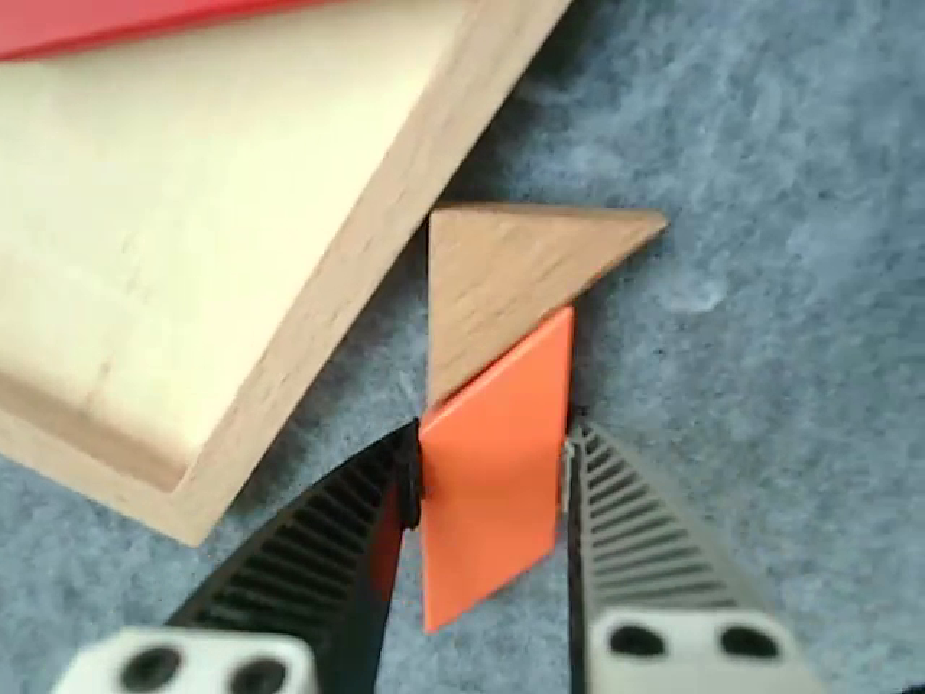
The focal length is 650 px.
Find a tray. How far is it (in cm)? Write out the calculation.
Location: (390, 217)
Edge pixels: (40, 58), (375, 287)
Span in the image = √((375 - 40)² + (287 - 58)²) = 406 px
True span ≈ 5.9 cm
Distance from the camera = focal length · true span / span in the image = 650 · 5.9 / 406 = 9.4 cm
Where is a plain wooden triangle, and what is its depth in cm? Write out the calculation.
Location: (506, 284)
Edge pixels: (462, 204), (549, 315)
Span in the image = √((549 - 462)² + (315 - 204)²) = 141 px
True span ≈ 2.2 cm
Distance from the camera = focal length · true span / span in the image = 650 · 2.2 / 141 = 10.1 cm
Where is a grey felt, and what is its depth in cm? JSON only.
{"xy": [779, 217], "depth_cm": 10.5}
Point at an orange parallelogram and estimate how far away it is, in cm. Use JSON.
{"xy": [493, 508], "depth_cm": 12.2}
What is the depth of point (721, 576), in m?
0.08
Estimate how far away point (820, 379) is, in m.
0.12
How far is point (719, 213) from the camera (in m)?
0.10
